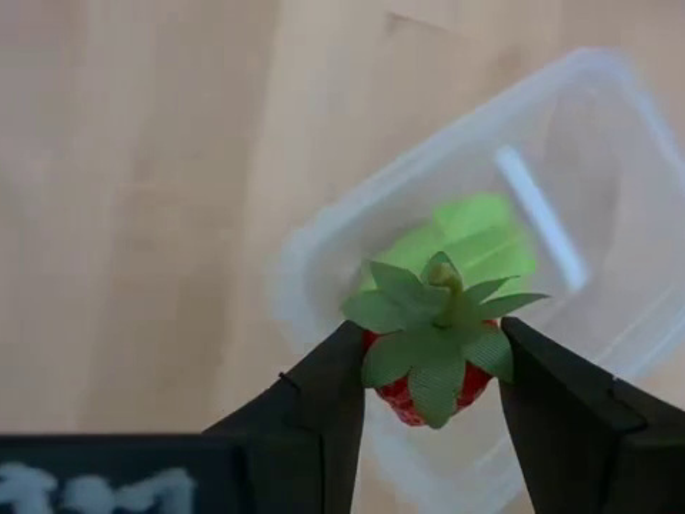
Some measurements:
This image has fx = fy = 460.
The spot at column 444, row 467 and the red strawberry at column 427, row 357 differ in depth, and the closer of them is the red strawberry at column 427, row 357.
